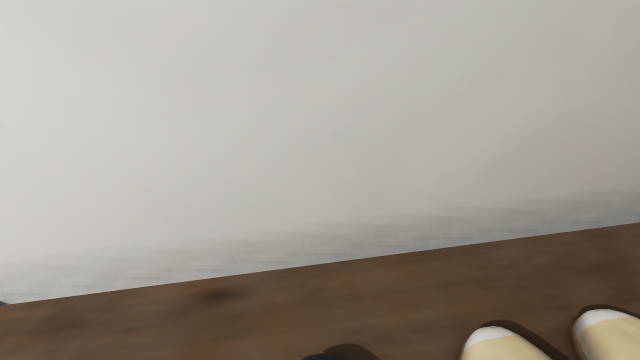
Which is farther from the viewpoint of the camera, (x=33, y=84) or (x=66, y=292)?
(x=66, y=292)

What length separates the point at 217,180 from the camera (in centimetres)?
26.5

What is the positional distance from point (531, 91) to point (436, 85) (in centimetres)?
9.6

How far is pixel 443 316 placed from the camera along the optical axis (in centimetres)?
22.7

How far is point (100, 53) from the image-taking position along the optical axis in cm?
20.8

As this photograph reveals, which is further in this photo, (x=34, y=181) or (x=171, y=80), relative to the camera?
(x=34, y=181)

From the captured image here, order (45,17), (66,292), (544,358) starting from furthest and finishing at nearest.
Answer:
(66,292)
(45,17)
(544,358)

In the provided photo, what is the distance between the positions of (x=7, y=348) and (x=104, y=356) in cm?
8.7

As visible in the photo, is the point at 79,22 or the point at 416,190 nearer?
the point at 79,22

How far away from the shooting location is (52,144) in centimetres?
23.3

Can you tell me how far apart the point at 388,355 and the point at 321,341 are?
50 mm

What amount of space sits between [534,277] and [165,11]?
1.249 ft

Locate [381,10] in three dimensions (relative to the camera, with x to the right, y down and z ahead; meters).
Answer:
(0.048, -0.133, 0.217)

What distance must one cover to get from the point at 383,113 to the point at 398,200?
9.9 cm

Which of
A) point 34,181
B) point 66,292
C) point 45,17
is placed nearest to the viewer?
point 45,17

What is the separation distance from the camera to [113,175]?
0.823ft

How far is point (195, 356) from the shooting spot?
21.0 centimetres

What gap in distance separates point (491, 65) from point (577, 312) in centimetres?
21.7

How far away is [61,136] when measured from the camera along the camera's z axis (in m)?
0.23

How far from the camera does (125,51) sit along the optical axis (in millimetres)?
209

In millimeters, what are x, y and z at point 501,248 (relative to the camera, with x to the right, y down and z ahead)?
(192, 72, 293)

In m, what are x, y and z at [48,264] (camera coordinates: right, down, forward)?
(-0.279, 0.087, 0.285)

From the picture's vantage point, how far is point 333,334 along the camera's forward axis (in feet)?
0.72
